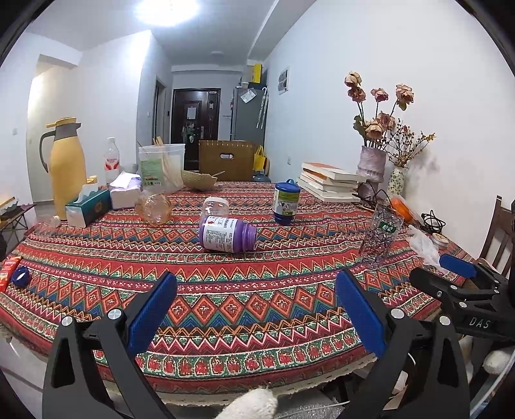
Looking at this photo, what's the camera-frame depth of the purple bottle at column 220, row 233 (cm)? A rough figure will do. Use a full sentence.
The purple bottle at column 220, row 233 has a depth from the camera of 33 centimeters.

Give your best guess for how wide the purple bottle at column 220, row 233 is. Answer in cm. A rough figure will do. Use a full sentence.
The width across the purple bottle at column 220, row 233 works out to 6 centimeters.

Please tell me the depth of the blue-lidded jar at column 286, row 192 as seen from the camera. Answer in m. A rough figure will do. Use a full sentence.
Along the camera's viewing axis, the blue-lidded jar at column 286, row 192 is 0.45 meters out.

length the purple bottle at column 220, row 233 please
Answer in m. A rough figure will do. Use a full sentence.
At its longest, the purple bottle at column 220, row 233 measures roughly 0.10 meters.

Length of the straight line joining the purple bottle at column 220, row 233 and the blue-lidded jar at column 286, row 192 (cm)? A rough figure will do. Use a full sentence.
As the crow flies, the purple bottle at column 220, row 233 to the blue-lidded jar at column 286, row 192 is 19 centimeters.

